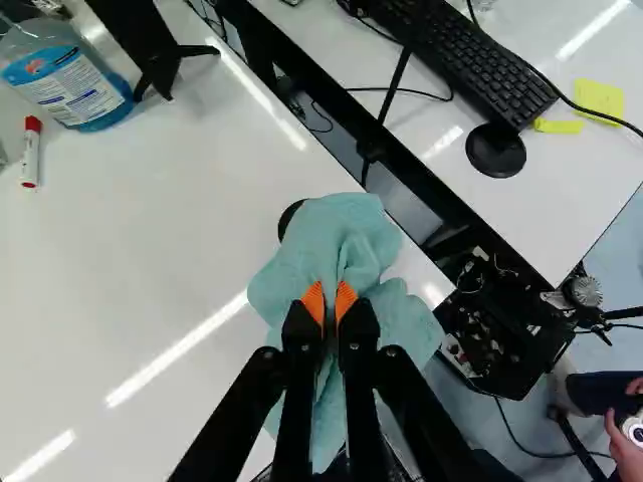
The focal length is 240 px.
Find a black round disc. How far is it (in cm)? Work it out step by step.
Pixel: (496, 153)
Opposite edges: (466, 141), (525, 161)
Size in pixels = √((525 − 466)² + (161 − 141)²) = 62 px
True size ≈ 9.1 cm
Distance = focal length × true size / size in pixels = 240 × 9.1 / 62 = 35.2 cm
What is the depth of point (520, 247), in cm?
32.5
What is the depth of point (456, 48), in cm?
36.1
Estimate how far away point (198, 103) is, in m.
0.37
